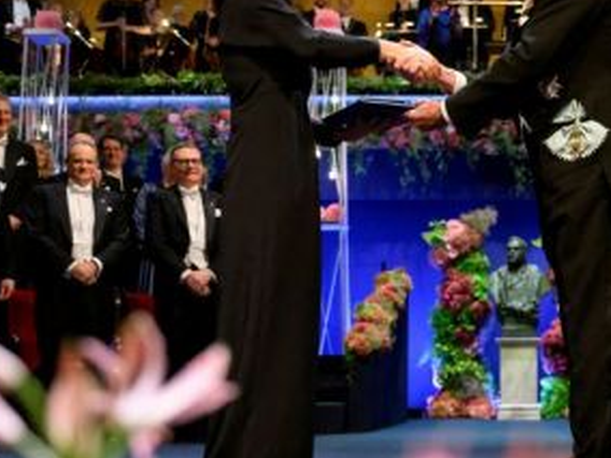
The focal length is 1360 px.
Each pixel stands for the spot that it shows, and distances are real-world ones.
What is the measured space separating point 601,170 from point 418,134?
8.43m

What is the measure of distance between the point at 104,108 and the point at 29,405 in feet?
37.8

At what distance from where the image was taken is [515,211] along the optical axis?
12.7m

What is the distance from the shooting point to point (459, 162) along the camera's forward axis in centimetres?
1185

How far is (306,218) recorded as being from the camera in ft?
11.1

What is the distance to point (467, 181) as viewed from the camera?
11.9 meters

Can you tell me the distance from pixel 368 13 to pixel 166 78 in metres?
6.30

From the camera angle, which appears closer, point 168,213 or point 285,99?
point 285,99

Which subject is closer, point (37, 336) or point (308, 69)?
point (308, 69)

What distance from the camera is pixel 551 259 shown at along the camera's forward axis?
318 centimetres

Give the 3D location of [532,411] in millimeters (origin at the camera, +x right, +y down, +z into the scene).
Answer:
(1800, 1456, 10647)

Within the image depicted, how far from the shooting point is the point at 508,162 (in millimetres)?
11716

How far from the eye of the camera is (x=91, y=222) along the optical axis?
710 centimetres

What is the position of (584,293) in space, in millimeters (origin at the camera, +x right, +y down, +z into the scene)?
(656, 151, 3157)

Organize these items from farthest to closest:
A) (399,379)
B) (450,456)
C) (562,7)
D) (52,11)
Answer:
(52,11), (399,379), (562,7), (450,456)

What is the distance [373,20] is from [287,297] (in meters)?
14.6

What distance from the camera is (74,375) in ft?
0.97

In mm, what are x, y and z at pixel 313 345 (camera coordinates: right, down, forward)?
(19, 286, 3362)

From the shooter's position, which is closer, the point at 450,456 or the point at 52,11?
the point at 450,456

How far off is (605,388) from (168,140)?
860 centimetres

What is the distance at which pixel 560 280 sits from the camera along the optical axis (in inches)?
126

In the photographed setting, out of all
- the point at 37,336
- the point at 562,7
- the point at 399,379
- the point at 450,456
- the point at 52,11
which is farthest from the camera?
the point at 52,11

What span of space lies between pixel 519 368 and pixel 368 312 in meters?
2.57
